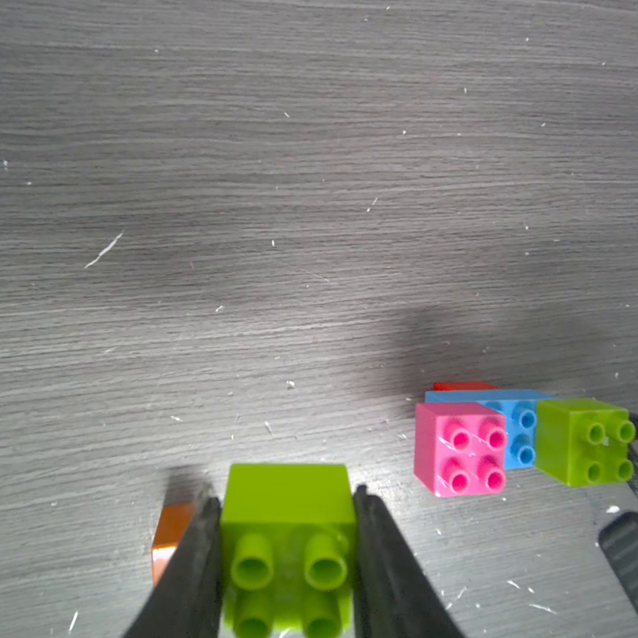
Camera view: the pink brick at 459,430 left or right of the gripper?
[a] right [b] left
[a]
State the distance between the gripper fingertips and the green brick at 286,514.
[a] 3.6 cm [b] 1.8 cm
[b]
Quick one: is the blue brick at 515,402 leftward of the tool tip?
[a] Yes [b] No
[b]
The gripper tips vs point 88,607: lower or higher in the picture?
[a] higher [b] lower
[a]
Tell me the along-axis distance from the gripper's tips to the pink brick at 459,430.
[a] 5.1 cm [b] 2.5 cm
[a]
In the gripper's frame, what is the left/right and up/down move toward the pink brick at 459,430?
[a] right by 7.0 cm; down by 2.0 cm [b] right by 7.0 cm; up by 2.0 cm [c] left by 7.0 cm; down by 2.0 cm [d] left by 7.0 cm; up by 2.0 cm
[a]
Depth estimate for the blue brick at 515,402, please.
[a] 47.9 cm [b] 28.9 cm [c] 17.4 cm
[c]
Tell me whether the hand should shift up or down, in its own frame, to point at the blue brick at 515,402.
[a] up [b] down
[b]
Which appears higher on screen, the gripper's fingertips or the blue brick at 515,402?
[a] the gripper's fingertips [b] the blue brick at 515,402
[b]
